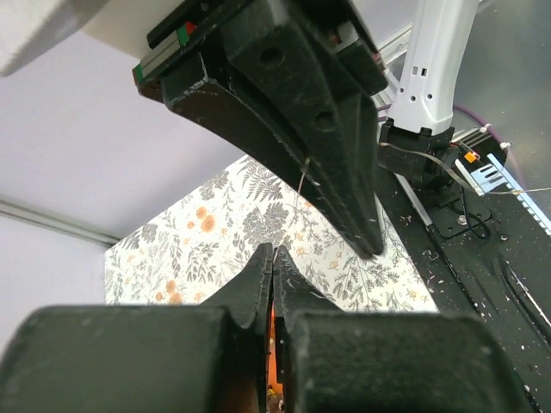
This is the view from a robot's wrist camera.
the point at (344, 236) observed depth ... 0.16m
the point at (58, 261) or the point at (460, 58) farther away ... the point at (58, 261)
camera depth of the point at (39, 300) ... 0.71m
